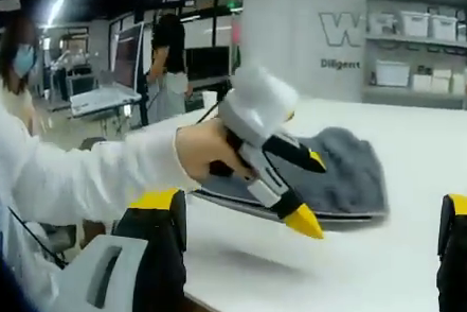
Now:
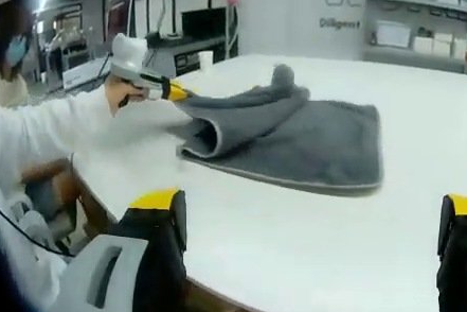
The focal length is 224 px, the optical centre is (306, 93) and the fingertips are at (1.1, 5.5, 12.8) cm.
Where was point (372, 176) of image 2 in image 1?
[377, 206]
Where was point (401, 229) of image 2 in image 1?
[404, 254]
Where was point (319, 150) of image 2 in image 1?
[323, 181]
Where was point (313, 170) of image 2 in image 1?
[319, 199]
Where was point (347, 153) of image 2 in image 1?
[352, 184]
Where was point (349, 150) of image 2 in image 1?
[353, 181]
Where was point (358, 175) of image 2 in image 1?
[363, 204]
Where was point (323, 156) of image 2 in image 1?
[328, 186]
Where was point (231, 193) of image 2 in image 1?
[238, 225]
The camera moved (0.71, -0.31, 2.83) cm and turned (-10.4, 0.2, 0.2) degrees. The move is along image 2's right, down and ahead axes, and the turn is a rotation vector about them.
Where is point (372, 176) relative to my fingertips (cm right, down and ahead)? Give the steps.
Same point in image 1: (377, 206)
Lens distortion: too large to triangulate
Depth ≈ 30.8 cm
Right of the camera ≈ 9.9 cm
Down from the camera ≈ 12.4 cm
From the fingertips = (right, down, depth) − fingertips = (9.9, 12.4, 30.8) − (1.1, 5.5, 12.8) = (8.8, 6.9, 18.0) cm
Between the fingers? no
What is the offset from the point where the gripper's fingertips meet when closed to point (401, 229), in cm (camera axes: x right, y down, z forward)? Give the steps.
Same point in image 1: (404, 254)
Lens distortion: too large to triangulate
Depth ≈ 21.8 cm
Right of the camera ≈ 11.6 cm
Down from the camera ≈ 16.5 cm
From the fingertips = (right, down, depth) − fingertips = (11.6, 16.5, 21.8) − (1.1, 5.5, 12.8) = (10.5, 11.0, 9.0) cm
Between the fingers? no
